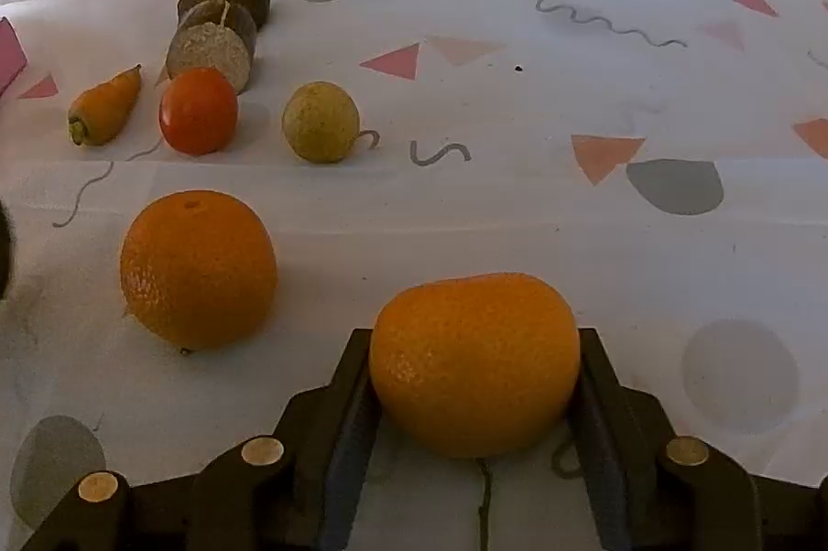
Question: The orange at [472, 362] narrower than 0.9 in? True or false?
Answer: false

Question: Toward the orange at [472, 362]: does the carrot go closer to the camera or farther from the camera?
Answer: closer

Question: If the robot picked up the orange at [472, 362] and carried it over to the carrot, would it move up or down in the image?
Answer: up

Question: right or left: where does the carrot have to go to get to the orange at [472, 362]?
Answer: right

